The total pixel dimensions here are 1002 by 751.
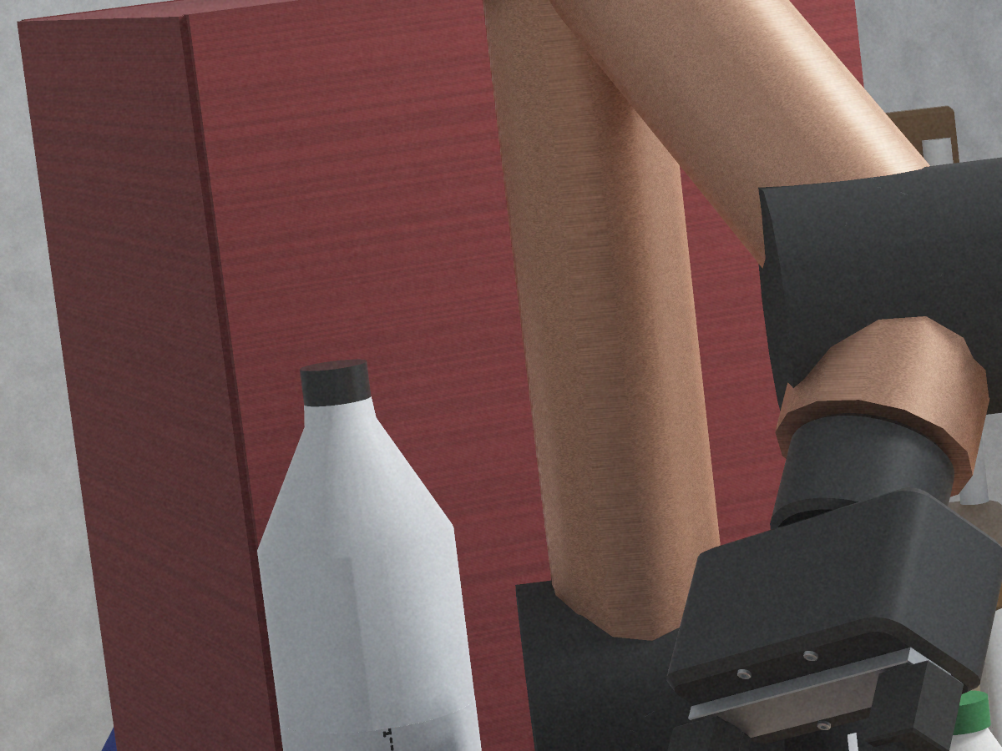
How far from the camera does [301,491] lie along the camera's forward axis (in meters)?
1.634

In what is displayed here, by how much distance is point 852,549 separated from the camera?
4.248ft

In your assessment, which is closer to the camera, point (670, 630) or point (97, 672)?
point (670, 630)

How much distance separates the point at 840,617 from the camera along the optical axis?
4.199 feet

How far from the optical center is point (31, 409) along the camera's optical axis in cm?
429.5

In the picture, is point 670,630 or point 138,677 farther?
point 138,677

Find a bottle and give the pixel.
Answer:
(362,587)

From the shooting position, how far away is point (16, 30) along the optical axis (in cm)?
427.0

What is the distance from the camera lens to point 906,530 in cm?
128.2

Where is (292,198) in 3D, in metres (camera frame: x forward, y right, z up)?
(1.695, -0.095, 0.081)

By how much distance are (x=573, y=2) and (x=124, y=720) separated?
682mm

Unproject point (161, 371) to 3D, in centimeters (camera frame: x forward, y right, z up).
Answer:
(181.2, -16.5, 0.2)

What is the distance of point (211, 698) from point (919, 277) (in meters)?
0.585

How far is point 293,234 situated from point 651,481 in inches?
9.67

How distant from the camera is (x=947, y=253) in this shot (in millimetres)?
1353

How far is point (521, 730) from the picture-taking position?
5.752ft

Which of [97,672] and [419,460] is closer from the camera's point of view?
[419,460]

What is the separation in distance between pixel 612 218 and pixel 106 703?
2.936 metres
